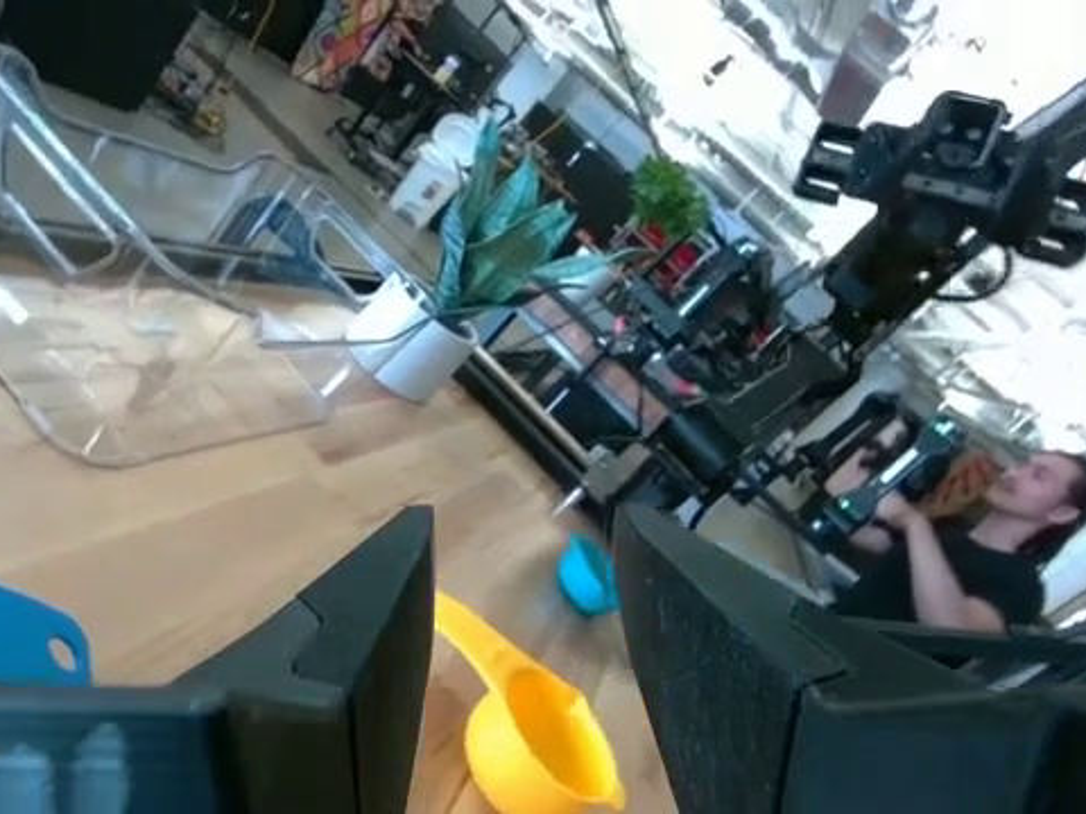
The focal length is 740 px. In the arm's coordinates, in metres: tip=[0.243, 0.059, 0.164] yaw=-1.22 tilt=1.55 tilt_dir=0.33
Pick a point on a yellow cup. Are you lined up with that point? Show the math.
Yellow cup: pixel (575, 778)
Spot straight below the gripper: below the image
Gap right in the image ~ 0.176 m
Gap up in the image ~ 0.159 m
Image right, in the arm's axes = (cos(yaw), sin(yaw)) = (cos(-1.22), sin(-1.22)) = (0.344, -0.939)
Image up, in the arm's axes = (-sin(yaw), cos(yaw)) = (0.939, 0.344)
Move = gap right * image right + gap up * image up = 0.176 * (0.344, -0.939) + 0.159 * (0.939, 0.344) = (0.210, -0.111) m
New position = tip + move = (0.243, 0.059) + (0.210, -0.111) = (0.453, -0.052) m
Distance to move = sqrt(0.210**2 + (-0.111)**2) = 0.238 m
Lined up (within 0.02 m)? 0.238 >= 0.02, so no
